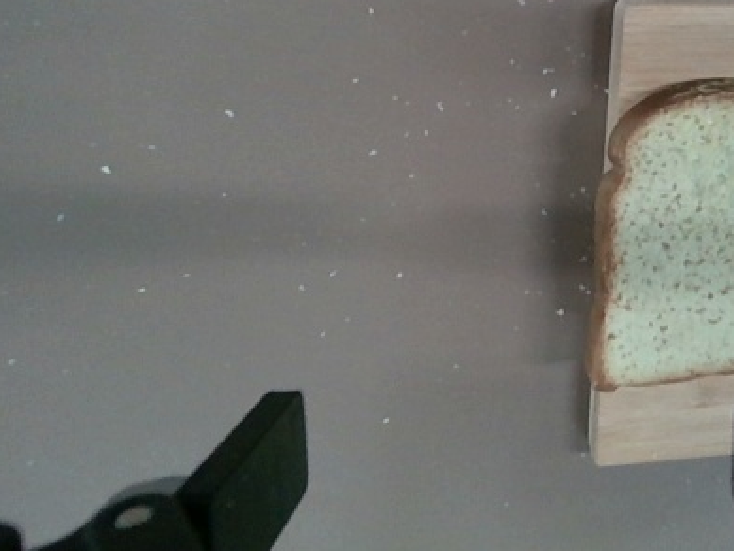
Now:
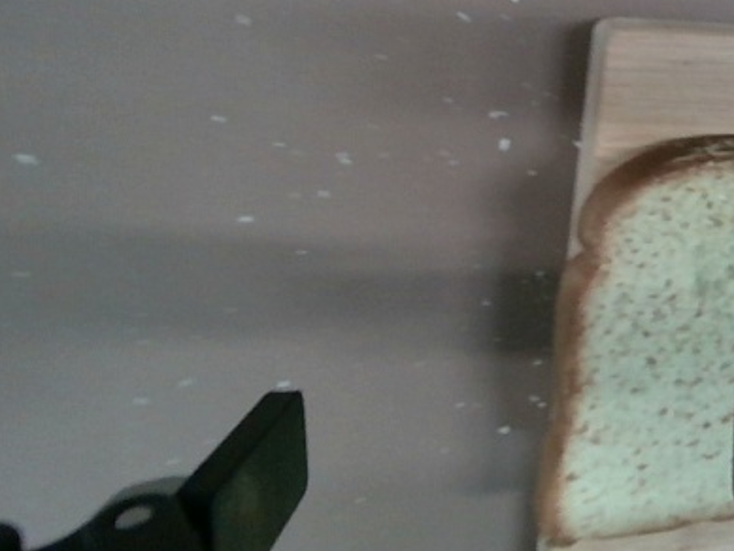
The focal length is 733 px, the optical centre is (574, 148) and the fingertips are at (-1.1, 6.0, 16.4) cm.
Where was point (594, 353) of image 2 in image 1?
[623, 239]
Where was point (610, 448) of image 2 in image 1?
[639, 313]
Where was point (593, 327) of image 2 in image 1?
[622, 219]
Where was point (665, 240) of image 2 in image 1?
[670, 154]
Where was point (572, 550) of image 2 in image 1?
[614, 397]
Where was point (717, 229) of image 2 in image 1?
[708, 145]
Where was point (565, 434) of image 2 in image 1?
[605, 302]
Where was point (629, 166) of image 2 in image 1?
[643, 103]
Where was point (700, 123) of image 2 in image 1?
[695, 71]
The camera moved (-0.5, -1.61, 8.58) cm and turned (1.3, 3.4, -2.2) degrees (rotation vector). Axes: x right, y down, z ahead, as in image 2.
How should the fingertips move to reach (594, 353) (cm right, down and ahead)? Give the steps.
In image 1: (623, 239)
Lens distortion: small
Corrected for the turn = (623, 239) rotated by (-1.3, -3.4, 2.2) degrees = (576, 257)
Shift in y = 257 - 353 = -96 px
Pixels from centre = 257 - 148 = 109 px
Depth = (focal length * move down - pixels from centre * move ahead) / shift = (733 * (-1.61) - 109 * 8.58) / (-96) = (-1180.13 - 935.22) / (-96) = -2115.35 / (-96) = 22.0 cm
Right of the camera = (x - centre x) * depth / focal length = (594 - 574) * 22.0 / 733 = 0.6 cm
Down from the camera = (y - centre y) * depth / focal length = (353 - 148) * 22.0 / 733 = 6.2 cm
From the fingertips = (right, down, depth) - fingertips = (0.6, 6.2, 22.0) - (-1.1, 6.0, 16.4) = (1.7, 0.2, 5.6) cm
Between the fingers? no
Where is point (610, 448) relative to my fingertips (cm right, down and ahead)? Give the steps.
In image 1: (639, 313)
Lens distortion: small
Corrected for the turn = (639, 313) rotated by (-1.3, -3.4, 2.2) degrees = (589, 332)
Shift in y = 332 - 448 = -116 px
Pixels from centre = 332 - 148 = 184 px
Depth = (focal length * move down - pixels from centre * move ahead) / shift = (733 * (-1.61) - 184 * 8.58) / (-116) = (-1180.13 - 1578.72) / (-116) = -2758.85 / (-116) = 23.8 cm
Right of the camera = (x - centre x) * depth / focal length = (610 - 574) * 23.8 / 733 = 1.2 cm
Down from the camera = (y - centre y) * depth / focal length = (448 - 148) * 23.8 / 733 = 9.7 cm
From the fingertips = (right, down, depth) - fingertips = (1.2, 9.7, 23.8) - (-1.1, 6.0, 16.4) = (2.3, 3.7, 7.4) cm
Between the fingers? no
